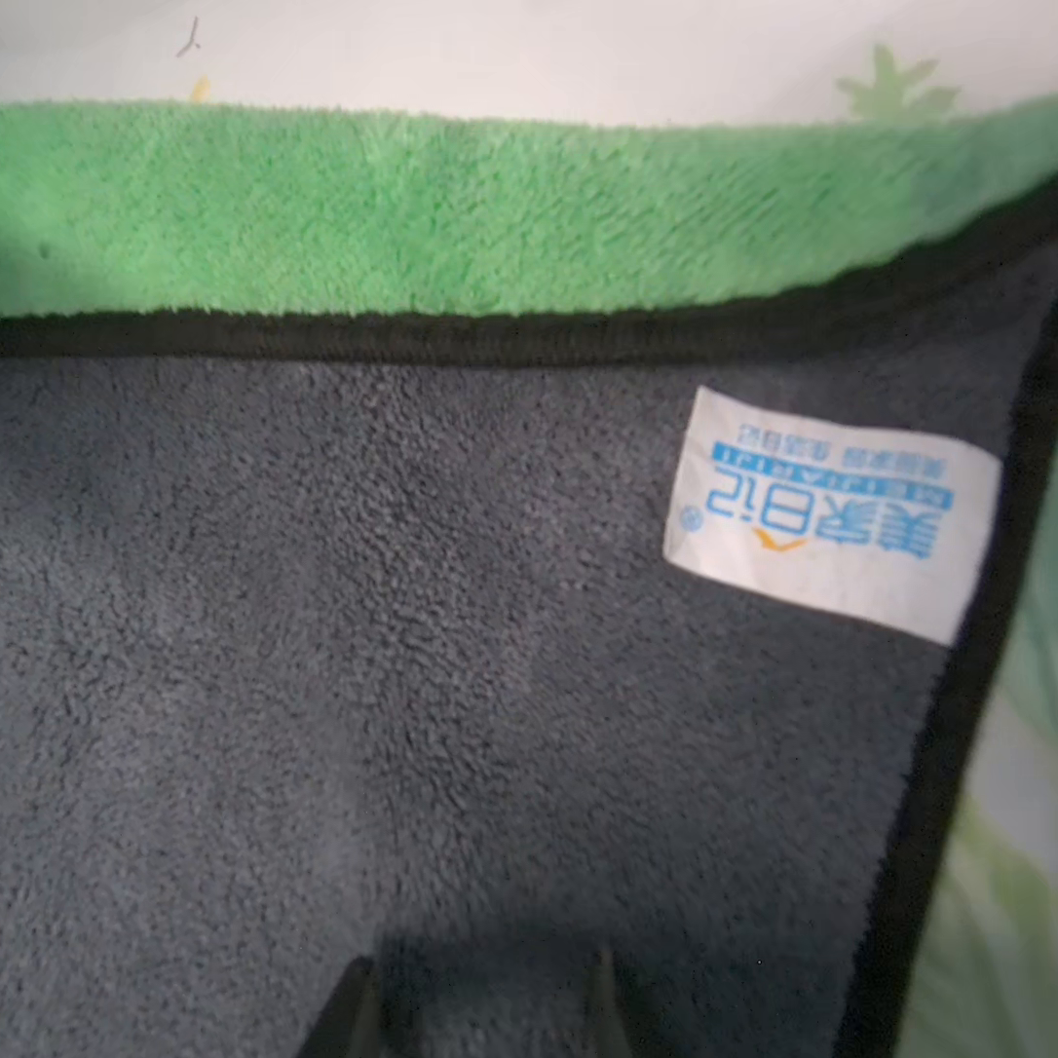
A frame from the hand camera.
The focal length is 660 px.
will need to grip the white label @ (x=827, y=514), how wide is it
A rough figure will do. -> Close to 3 cm.
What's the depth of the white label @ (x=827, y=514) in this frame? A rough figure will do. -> 10 cm or so.
